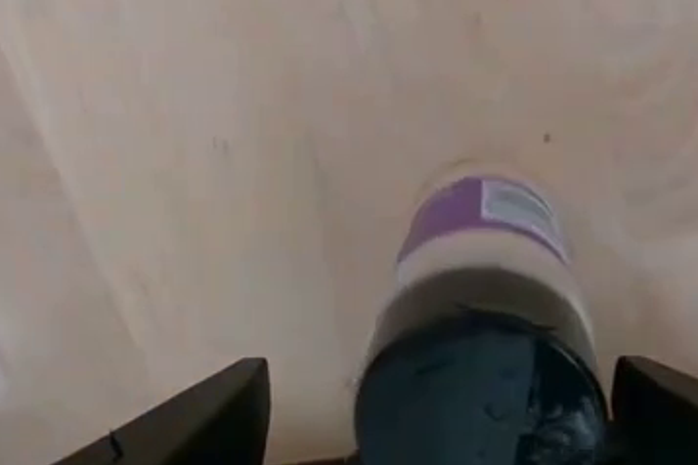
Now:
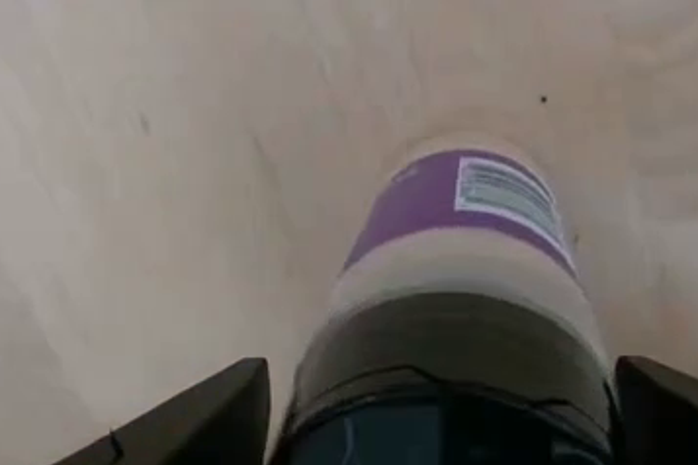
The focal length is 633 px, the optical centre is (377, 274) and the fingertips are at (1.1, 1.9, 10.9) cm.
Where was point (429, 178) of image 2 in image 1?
[460, 194]
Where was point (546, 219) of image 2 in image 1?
[551, 234]
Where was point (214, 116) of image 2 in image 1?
[282, 141]
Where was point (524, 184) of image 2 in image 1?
[535, 205]
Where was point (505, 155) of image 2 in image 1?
[518, 181]
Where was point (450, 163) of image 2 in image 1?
[475, 185]
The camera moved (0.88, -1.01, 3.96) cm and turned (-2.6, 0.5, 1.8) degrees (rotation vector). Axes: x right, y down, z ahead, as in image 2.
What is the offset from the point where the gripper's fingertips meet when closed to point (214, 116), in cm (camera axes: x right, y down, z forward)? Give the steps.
In image 1: (282, 141)
Lens distortion: small
Corrected for the turn = (282, 141) rotated by (2.6, -0.5, -1.8) degrees = (271, 114)
Disparity in x = 271 - 214 = 57 px
Pixels from centre = 271 - 377 = -106 px
Depth = (focal length · move right - pixels from centre · move ahead) / disparity = (633 · 0.88 - (-106) · 3.96) / 57 = (557.04 - (-419.76)) / 57 = 976.8 / 57 = 17.1 cm
Right of the camera = (x - centre x) · depth / focal length = (214 - 377) · 17.1 / 633 = -4.4 cm
Down from the camera = (y - centre y) · depth / focal length = (116 - 274) · 17.1 / 633 = -4.3 cm
Offset = (right, down, depth) - fingertips = (-4.4, -4.3, 17.1) - (1.1, 1.9, 10.9) = (-5.5, -6.2, 6.2) cm
If I closed now, would that point be between the fingertips? no
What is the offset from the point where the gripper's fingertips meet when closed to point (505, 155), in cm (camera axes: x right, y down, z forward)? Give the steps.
In image 1: (518, 181)
Lens distortion: small
Corrected for the turn = (518, 181) rotated by (2.6, -0.5, -1.8) degrees = (510, 147)
Disparity in y = 147 - 155 = -8 px, too small to triangulate
Depth ≈ 15.2 cm
Right of the camera = (x - centre x) · depth / focal length = (505 - 377) · 15.2 / 633 = 3.1 cm
Down from the camera = (y - centre y) · depth / focal length = (155 - 274) · 15.2 / 633 = -2.9 cm
Offset = (right, down, depth) - fingertips = (3.1, -2.9, 15.2) - (1.1, 1.9, 10.9) = (2.0, -4.8, 4.3) cm
If I closed now, would that point be between the fingertips? no
